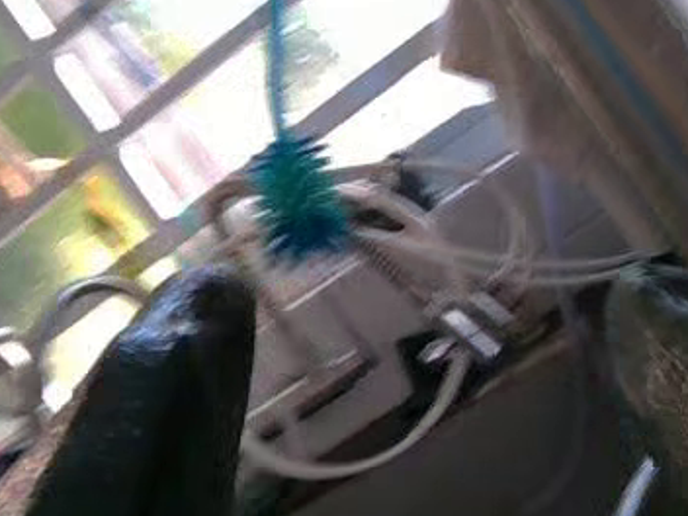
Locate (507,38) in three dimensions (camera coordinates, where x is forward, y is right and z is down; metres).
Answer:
(0.476, 0.101, -0.136)

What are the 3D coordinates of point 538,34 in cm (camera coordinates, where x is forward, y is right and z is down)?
(34.8, 8.8, -10.1)

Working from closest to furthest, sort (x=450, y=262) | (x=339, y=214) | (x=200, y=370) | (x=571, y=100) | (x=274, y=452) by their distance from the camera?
(x=200, y=370) → (x=571, y=100) → (x=339, y=214) → (x=450, y=262) → (x=274, y=452)

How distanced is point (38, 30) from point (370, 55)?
305mm

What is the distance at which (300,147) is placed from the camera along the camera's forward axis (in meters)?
0.503

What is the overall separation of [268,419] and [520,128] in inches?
12.76

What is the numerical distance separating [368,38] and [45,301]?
397 millimetres

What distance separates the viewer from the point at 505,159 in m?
0.615

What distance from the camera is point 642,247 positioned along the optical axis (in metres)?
0.507

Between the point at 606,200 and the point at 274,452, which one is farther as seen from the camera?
the point at 274,452

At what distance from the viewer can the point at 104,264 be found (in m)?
0.737

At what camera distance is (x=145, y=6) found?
69.5cm

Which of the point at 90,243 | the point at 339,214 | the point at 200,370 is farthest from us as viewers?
the point at 90,243

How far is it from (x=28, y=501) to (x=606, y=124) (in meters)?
0.323

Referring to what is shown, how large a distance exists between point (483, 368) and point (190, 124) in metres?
0.342

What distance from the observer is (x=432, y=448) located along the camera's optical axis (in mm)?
617

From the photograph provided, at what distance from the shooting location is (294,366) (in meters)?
0.677

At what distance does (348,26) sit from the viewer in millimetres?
670

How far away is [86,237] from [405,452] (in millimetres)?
358

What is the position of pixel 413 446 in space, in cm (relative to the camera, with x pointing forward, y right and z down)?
(62.0, 5.5, 14.9)

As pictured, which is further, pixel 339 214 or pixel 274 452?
pixel 274 452

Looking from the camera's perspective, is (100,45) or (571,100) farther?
(100,45)

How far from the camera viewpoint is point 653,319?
0.087m
